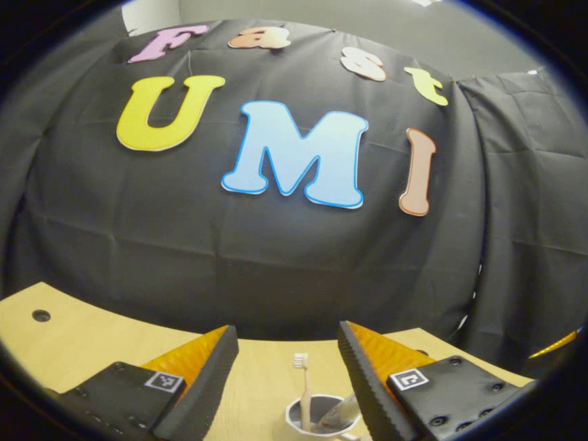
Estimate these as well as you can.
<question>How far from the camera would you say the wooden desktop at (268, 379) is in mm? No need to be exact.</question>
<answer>About 301 mm.</answer>
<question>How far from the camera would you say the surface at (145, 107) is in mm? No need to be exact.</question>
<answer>About 507 mm.</answer>
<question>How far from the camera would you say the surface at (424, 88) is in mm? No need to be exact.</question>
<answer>About 727 mm.</answer>
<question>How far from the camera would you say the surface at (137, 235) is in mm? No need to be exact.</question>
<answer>About 508 mm.</answer>
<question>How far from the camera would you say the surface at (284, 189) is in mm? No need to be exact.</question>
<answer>About 611 mm.</answer>
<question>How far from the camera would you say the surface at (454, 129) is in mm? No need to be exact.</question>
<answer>About 737 mm.</answer>
